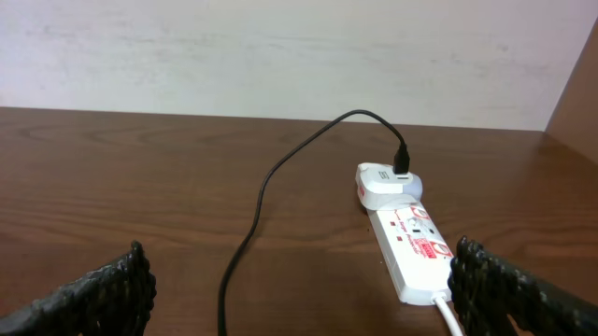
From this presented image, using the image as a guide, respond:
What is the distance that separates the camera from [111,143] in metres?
0.494

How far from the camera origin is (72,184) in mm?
394

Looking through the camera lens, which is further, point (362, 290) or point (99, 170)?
point (99, 170)

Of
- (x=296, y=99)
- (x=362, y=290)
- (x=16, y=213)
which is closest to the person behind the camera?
(x=362, y=290)

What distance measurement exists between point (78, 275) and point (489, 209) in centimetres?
46.7

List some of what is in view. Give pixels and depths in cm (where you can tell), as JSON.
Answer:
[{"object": "socket", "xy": [410, 245], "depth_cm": 29.2}, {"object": "cable", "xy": [260, 203]}]

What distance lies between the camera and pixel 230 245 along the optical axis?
0.316 metres

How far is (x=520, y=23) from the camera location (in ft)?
1.749

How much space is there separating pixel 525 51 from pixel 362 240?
0.513m

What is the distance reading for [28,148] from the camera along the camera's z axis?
1.531 feet

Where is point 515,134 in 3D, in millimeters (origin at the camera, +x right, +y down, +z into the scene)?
(438, -64, 600)

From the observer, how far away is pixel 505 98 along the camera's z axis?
0.604m

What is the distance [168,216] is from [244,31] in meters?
0.348

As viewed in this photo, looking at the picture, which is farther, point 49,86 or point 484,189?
point 49,86

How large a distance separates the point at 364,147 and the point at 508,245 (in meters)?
0.255

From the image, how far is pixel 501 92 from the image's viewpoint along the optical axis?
59.8 centimetres

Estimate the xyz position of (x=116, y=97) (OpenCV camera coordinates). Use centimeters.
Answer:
(-34.6, -13.3, 57.8)

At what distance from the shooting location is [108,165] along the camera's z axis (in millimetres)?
436
